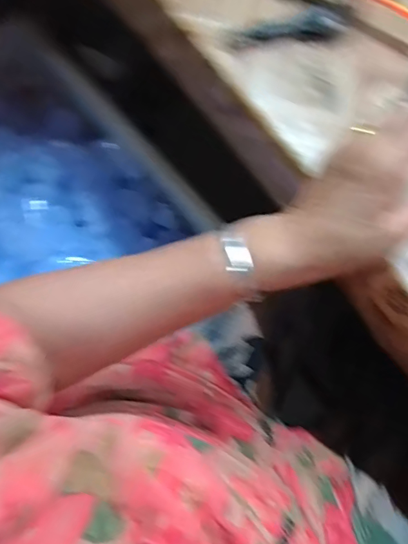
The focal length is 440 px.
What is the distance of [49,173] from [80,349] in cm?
47.9

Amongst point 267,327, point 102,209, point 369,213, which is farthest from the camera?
point 102,209

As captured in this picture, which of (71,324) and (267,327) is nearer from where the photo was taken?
(71,324)

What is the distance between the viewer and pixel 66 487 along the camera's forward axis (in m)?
0.204

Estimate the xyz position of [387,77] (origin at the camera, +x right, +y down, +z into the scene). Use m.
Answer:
(0.163, -0.171, 0.384)

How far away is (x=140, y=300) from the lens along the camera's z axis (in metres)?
0.291

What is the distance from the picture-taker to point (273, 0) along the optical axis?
1.356ft

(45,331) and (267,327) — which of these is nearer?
(45,331)

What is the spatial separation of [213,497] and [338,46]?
0.383 m

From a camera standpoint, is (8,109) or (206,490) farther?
(8,109)

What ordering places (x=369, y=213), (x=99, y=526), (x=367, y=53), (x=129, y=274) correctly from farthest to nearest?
(x=367, y=53), (x=129, y=274), (x=369, y=213), (x=99, y=526)

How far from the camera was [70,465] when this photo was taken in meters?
0.208

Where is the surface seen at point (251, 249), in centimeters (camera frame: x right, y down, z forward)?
(3.2, -1.5, 28.8)

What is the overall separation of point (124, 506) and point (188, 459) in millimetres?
51

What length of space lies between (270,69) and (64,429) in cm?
33.5

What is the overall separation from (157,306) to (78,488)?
12.0 cm

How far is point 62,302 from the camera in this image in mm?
286

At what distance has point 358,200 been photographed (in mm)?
273

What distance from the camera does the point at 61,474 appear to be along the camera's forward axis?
203mm

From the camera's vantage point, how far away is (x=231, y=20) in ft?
1.332

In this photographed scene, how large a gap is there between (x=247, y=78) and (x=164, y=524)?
349mm

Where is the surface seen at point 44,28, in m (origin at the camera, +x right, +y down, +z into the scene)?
(-0.330, -0.507, 0.973)

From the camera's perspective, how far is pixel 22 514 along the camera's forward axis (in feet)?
0.602
